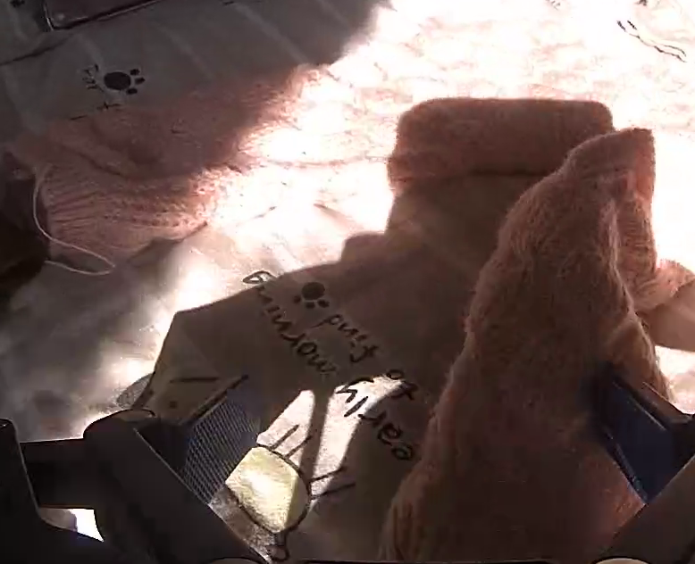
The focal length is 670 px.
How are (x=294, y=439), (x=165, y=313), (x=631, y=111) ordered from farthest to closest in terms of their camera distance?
(x=631, y=111)
(x=165, y=313)
(x=294, y=439)

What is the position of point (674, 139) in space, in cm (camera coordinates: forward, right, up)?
(27.0, 14.7, 6.3)

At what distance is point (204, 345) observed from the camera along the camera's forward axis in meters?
0.179

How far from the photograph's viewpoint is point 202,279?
0.195 metres

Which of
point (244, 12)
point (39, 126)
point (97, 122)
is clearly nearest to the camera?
point (97, 122)

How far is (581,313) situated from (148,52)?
25.0 cm

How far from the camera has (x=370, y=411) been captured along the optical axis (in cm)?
16.8

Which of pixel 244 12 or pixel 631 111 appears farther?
pixel 244 12

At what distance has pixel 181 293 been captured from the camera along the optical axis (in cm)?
19.1

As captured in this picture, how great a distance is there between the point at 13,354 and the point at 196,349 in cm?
5.4

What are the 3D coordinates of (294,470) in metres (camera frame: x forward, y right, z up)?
(0.155, -0.013, -0.045)

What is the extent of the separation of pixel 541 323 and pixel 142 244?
0.398 ft

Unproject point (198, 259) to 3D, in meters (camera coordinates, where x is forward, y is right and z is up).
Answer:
(0.200, -0.045, 0.006)

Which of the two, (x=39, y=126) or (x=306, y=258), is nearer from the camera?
(x=306, y=258)

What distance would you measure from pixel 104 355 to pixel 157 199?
52 millimetres

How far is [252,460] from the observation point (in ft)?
0.514

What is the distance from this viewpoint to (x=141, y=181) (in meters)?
0.203

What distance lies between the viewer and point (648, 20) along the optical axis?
0.353 m

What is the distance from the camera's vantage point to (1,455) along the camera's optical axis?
0.277 feet

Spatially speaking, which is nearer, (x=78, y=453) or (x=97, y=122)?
(x=78, y=453)

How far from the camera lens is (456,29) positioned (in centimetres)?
34.6

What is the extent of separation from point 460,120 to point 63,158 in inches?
5.49

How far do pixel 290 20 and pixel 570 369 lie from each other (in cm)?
26.8
